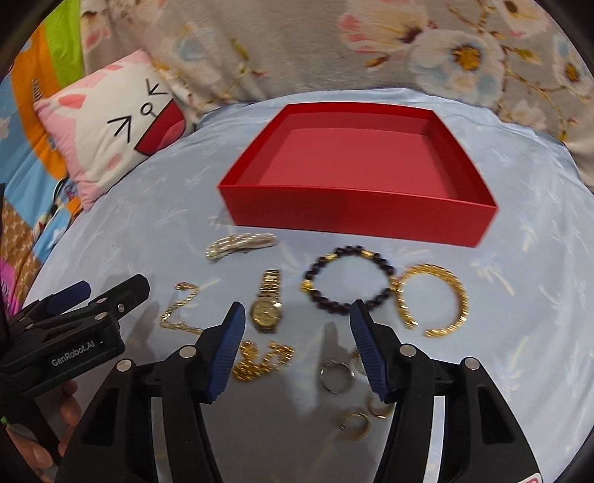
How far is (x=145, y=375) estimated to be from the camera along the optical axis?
0.205 feet

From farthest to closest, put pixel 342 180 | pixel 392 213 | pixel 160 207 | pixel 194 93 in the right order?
pixel 194 93 > pixel 160 207 > pixel 342 180 > pixel 392 213

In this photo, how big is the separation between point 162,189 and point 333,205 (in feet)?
0.912

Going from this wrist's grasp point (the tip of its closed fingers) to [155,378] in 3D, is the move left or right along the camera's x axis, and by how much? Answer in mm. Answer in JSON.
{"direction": "left", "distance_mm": 53}

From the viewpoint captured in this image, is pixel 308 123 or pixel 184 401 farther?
pixel 308 123

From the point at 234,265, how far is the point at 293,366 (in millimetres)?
99

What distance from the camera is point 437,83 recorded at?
0.319 metres

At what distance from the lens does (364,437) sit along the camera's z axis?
0.097 m

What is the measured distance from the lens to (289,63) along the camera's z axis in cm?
37.6

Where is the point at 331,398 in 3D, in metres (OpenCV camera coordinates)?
(0.020, 0.089, 0.117)

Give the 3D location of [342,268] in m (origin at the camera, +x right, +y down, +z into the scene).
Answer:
(0.035, 0.015, 0.176)

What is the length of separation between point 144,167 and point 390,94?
0.542 meters

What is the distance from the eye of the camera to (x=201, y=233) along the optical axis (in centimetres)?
22.6

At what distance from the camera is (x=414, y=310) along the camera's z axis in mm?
145

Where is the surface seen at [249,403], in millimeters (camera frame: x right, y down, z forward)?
(-31, 97, 119)

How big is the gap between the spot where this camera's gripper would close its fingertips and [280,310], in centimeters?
2.7

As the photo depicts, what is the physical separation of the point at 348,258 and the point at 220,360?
131mm

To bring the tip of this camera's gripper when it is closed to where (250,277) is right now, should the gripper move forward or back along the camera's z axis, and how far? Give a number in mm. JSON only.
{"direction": "forward", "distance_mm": 53}

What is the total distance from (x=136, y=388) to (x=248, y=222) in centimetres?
17.8

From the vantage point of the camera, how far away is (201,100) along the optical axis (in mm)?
485

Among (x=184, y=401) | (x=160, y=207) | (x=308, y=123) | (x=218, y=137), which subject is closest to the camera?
(x=184, y=401)

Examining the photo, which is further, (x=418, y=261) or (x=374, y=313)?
(x=418, y=261)

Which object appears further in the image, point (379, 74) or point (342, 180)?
point (379, 74)

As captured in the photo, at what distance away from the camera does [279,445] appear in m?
0.100

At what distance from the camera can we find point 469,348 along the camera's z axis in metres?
0.117

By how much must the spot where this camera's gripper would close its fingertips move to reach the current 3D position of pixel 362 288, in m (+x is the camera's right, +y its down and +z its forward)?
(0.046, -0.009, 0.034)

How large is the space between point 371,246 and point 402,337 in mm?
81
